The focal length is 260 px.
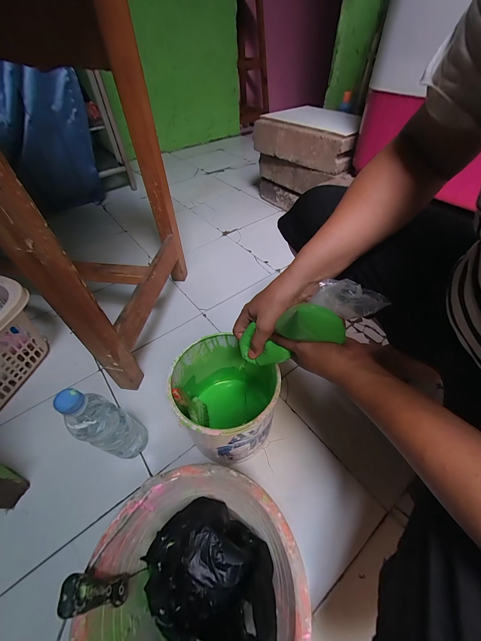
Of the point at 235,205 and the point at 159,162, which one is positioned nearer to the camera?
the point at 159,162

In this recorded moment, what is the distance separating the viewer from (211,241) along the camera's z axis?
101.0 cm

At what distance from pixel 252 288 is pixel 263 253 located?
198mm

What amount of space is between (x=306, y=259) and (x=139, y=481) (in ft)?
1.620

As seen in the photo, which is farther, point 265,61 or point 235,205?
point 265,61

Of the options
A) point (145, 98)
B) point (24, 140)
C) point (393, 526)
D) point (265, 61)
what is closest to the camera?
point (393, 526)

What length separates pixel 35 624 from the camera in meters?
0.379

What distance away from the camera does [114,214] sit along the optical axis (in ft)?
4.082

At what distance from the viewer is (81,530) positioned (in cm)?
44.3

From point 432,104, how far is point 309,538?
23.55 inches

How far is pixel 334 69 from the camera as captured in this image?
111.7 cm

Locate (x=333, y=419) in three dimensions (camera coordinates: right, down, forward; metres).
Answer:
(0.192, 0.204, 0.531)

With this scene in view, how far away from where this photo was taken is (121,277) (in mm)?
619

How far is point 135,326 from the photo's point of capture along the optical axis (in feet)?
1.865

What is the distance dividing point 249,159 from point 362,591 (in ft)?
6.138

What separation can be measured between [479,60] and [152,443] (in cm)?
68.1

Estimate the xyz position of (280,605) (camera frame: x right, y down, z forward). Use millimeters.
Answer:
(47, 334, 303)

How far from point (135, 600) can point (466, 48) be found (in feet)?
2.222

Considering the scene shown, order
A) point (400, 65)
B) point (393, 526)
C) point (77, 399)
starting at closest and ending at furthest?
1. point (77, 399)
2. point (393, 526)
3. point (400, 65)

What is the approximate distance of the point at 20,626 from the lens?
14.87 inches

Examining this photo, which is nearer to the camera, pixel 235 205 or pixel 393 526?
pixel 393 526

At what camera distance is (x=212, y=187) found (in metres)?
1.362

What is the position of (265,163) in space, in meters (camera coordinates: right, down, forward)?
(0.107, -0.671, 1.103)
